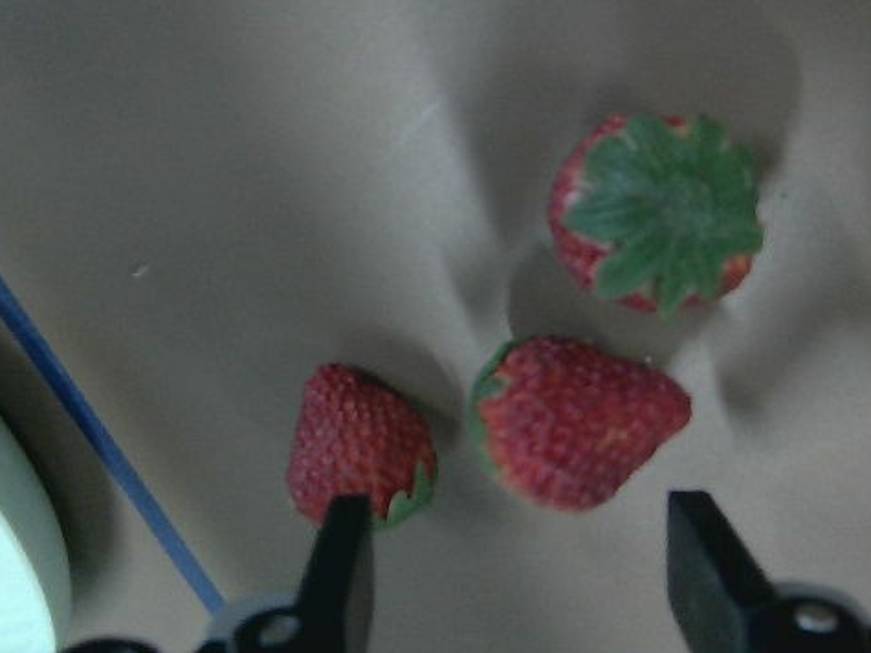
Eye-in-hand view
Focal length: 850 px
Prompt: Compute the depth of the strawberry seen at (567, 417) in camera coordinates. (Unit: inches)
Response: 5.7 in.

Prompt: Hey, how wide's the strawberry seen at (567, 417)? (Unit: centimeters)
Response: 3.2 cm.

